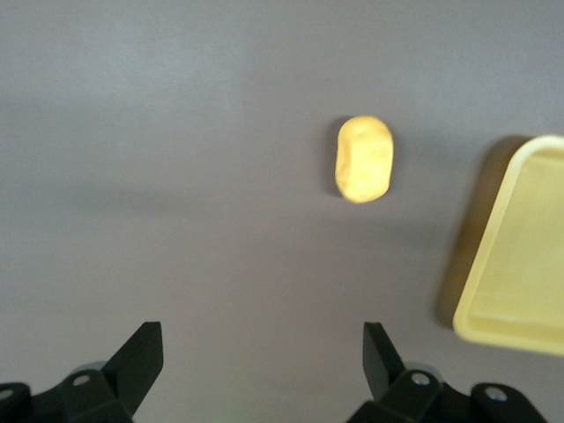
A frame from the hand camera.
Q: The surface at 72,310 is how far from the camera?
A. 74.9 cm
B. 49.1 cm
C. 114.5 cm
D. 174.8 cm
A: B.
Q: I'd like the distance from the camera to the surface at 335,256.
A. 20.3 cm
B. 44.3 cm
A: B.
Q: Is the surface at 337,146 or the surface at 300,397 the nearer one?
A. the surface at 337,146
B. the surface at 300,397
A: A.
